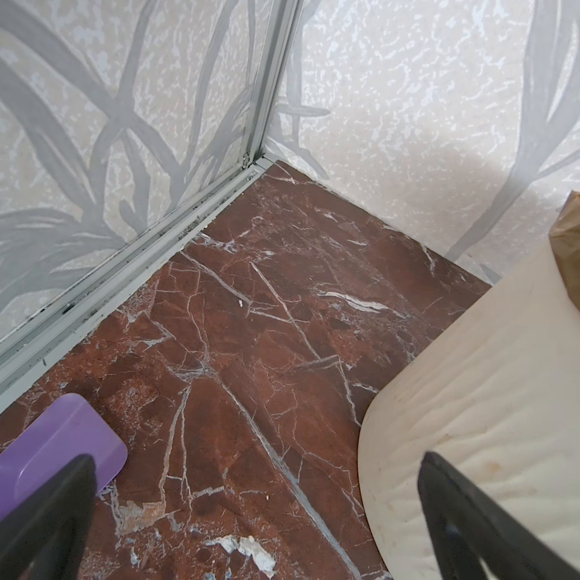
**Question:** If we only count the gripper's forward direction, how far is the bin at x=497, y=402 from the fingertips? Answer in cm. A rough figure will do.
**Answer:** 6 centimetres

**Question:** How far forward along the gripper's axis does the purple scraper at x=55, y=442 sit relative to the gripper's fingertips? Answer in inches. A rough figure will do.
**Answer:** 4 inches

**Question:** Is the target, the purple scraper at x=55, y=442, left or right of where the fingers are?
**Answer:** Left

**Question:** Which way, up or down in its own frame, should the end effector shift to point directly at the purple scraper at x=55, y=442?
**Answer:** Down

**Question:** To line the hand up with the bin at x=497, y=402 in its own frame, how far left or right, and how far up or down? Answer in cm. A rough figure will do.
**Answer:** 13 centimetres right and 4 centimetres down

